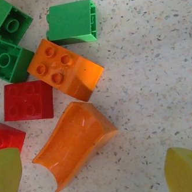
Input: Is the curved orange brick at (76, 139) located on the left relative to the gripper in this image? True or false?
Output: true
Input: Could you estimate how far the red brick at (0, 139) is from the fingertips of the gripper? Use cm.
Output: about 12.4 cm
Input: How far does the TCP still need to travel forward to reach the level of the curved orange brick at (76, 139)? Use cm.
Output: about 5.8 cm
